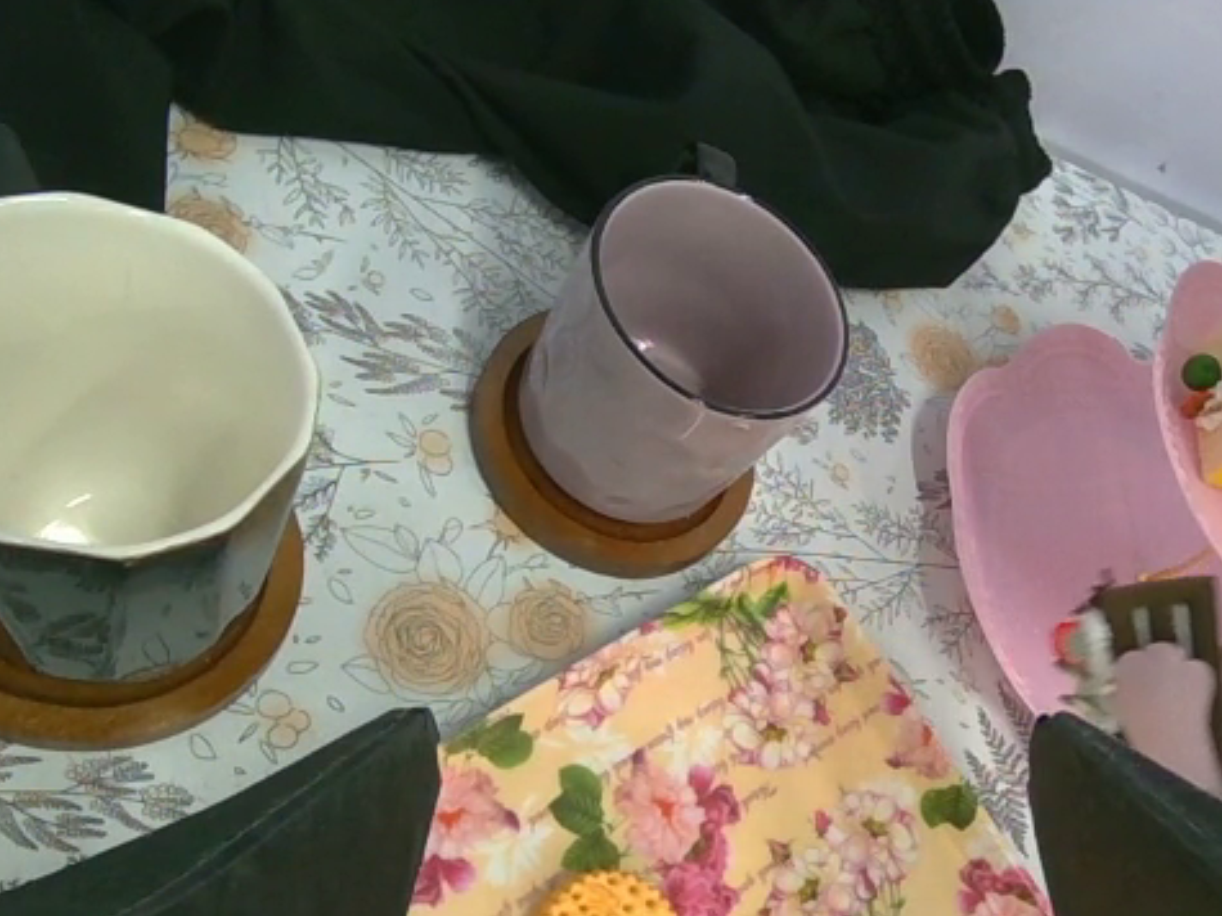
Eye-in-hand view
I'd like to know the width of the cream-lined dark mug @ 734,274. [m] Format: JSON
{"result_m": 0.079}
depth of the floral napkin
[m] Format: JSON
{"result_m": 0.382}
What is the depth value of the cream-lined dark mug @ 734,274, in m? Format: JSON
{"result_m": 0.381}
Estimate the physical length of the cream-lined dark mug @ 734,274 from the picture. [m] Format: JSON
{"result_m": 0.115}
